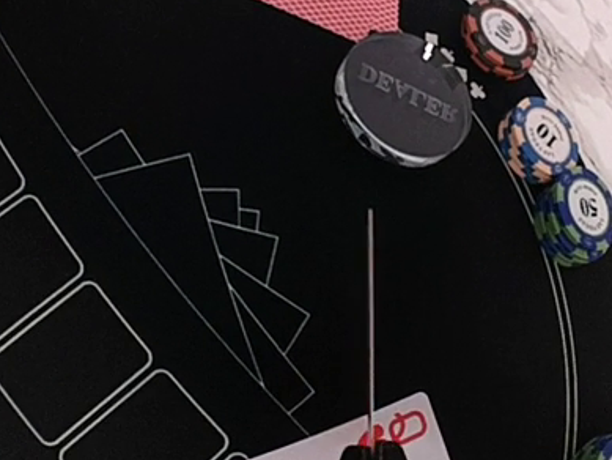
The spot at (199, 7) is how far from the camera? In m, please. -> 0.204 m.
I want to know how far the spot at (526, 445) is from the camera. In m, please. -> 0.194 m.
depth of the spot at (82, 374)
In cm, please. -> 15.6 cm.
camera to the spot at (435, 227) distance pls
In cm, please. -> 21.0 cm.
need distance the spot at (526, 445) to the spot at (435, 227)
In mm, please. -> 97 mm.
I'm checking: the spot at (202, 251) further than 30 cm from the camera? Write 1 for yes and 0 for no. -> 0
